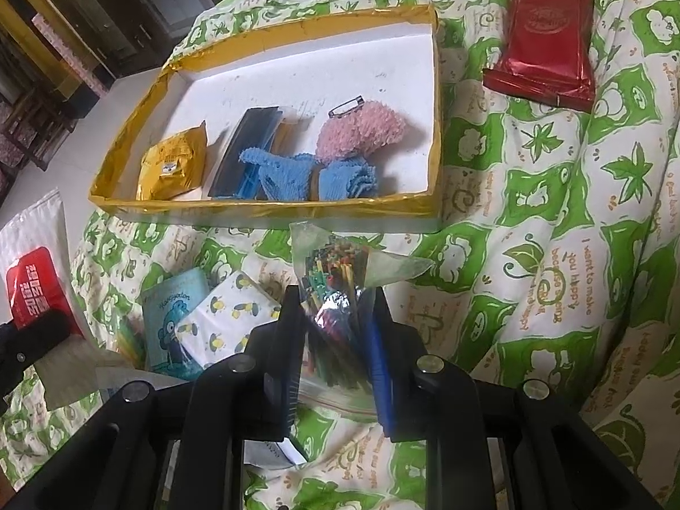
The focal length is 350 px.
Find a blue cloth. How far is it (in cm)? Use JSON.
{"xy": [352, 177], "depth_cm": 19.2}
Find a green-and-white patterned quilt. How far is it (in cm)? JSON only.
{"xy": [613, 255], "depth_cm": 10.3}
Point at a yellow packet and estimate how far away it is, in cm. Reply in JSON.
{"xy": [175, 162], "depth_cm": 26.3}
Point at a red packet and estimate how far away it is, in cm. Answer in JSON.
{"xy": [543, 64], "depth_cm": 18.9}
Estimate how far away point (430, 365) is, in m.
0.07
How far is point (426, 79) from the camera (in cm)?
24.4
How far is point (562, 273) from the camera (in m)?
0.11
